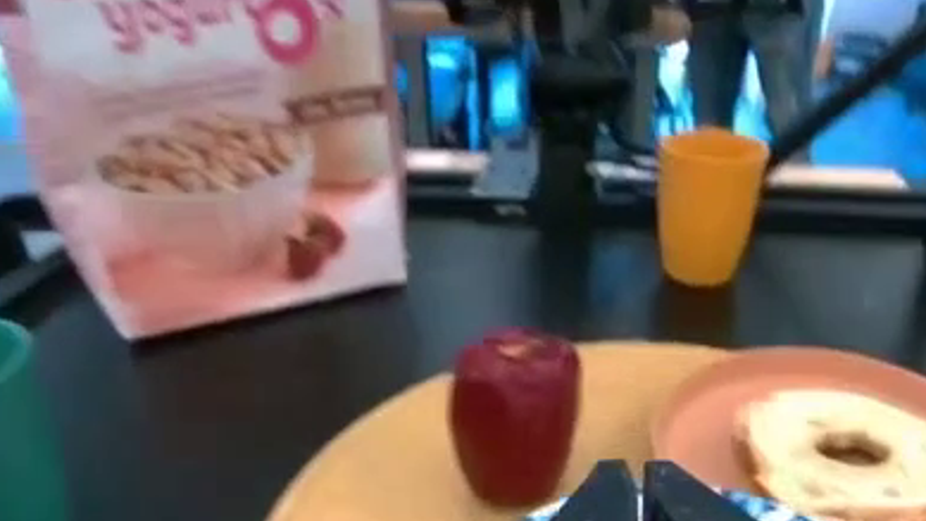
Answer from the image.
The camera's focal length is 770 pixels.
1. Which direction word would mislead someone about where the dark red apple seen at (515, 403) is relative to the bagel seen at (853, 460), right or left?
right
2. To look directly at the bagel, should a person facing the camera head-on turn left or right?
left
